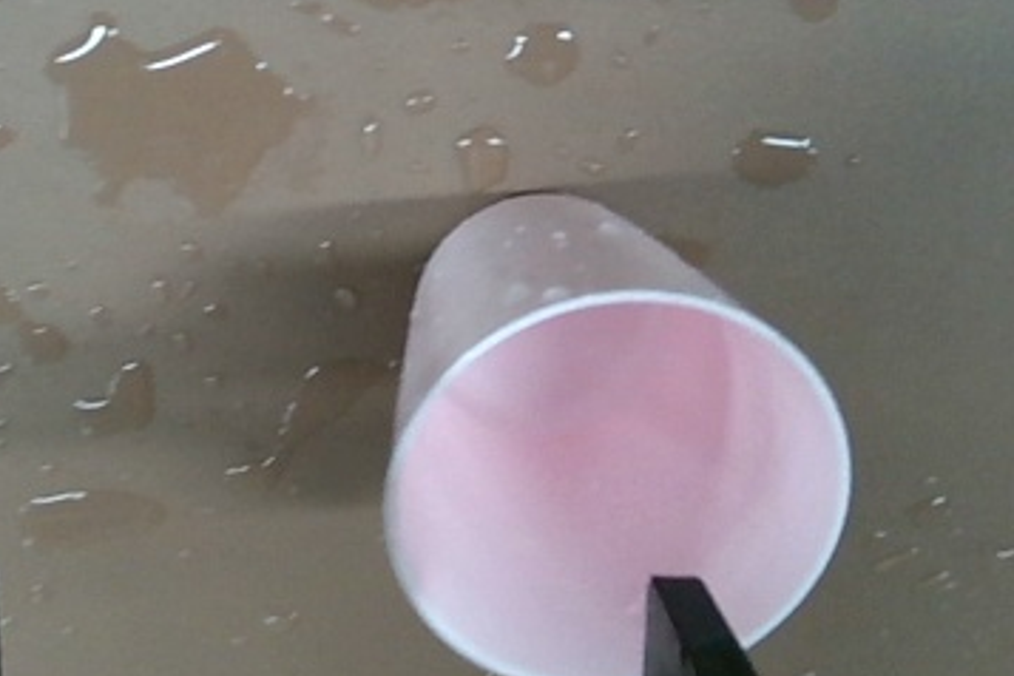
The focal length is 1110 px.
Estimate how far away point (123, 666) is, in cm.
29.2
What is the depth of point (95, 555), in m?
0.280
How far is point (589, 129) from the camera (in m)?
0.247
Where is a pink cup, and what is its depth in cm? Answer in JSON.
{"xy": [697, 478], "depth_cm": 22.0}
